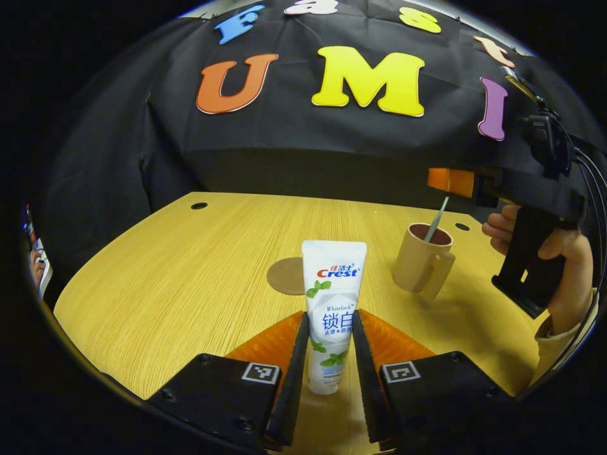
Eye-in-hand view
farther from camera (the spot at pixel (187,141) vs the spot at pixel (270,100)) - The spot at pixel (187,141).
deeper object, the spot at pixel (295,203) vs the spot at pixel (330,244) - The spot at pixel (295,203).
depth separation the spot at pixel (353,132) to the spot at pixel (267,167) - 88 millimetres.
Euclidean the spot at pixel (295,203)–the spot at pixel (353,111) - 373 millimetres.
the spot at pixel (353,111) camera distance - 501 millimetres.
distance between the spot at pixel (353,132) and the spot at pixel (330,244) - 552 millimetres.
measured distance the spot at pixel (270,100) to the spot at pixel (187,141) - 336 millimetres.
